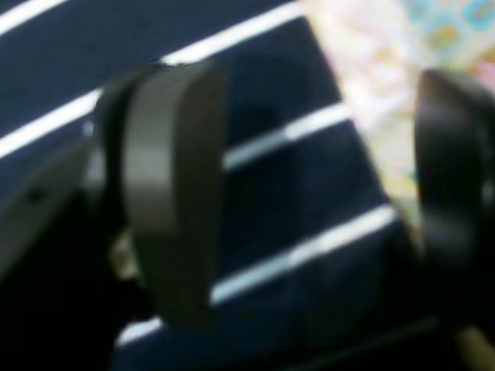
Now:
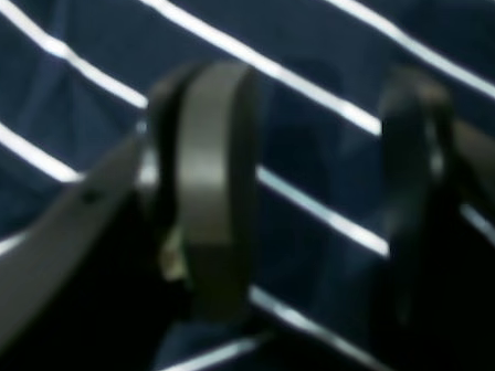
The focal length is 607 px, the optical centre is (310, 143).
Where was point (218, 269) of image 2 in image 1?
on the gripper
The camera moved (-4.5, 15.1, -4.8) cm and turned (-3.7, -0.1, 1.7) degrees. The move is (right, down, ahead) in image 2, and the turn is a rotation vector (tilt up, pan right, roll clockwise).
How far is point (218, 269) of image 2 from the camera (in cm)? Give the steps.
Match in image 1: it moves with the camera, so can't triangulate
Depth ~ 9.1 cm
